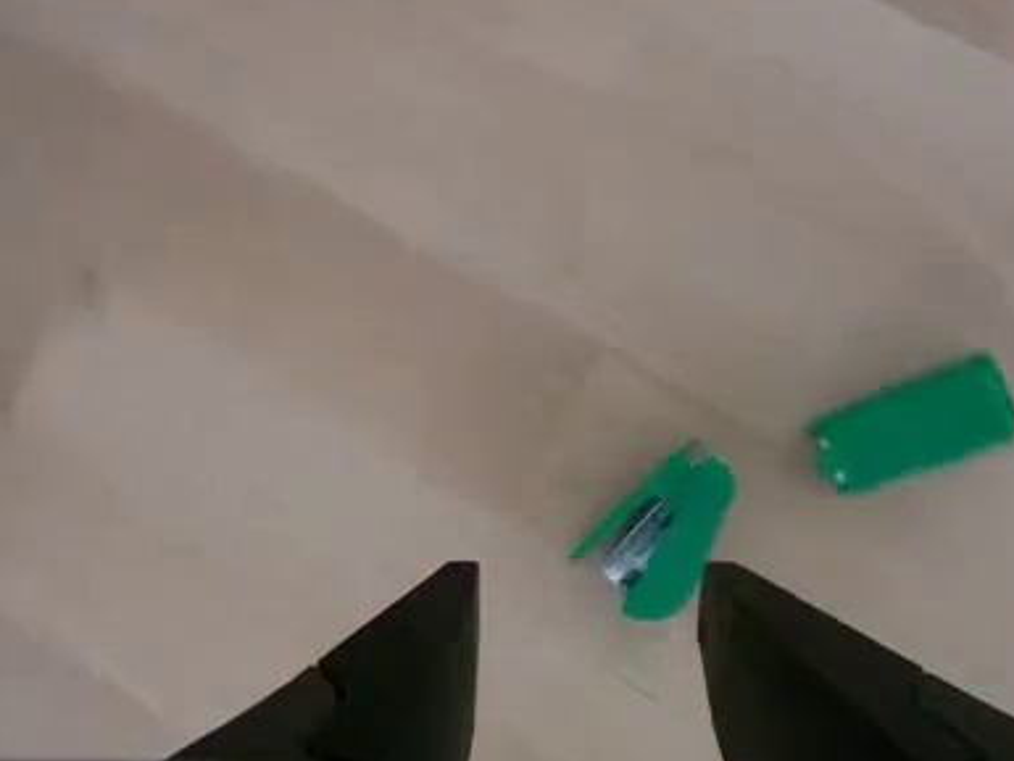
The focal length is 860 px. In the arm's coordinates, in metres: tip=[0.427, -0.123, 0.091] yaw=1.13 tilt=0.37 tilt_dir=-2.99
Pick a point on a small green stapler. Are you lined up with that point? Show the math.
Small green stapler: pixel (659, 527)
Where the gripper would land: (635, 519)
Gap right in the picture ≈ 0.005 m
Gap up in the picture ≈ -0.002 m
Picture right, in the arm's axes = (cos(yaw), sin(yaw)) = (cos(1.13), sin(1.13)) = (0.427, 0.904)
Picture up, in the arm's axes = (-sin(yaw), cos(yaw)) = (-0.904, 0.427)
Move = gap right × picture right + gap up × picture up = 0.005 × (0.427, 0.904) + (-0.002) × (-0.904, 0.427) = (0.004, 0.004) m
Goal = tip + move = (0.427, -0.123) + (0.004, 0.004) = (0.431, -0.119) m
Length of the move = √(0.004² + 0.004²) = 0.006 m
Lined up (within 0.02 m)? 0.006 < 0.02, so yes
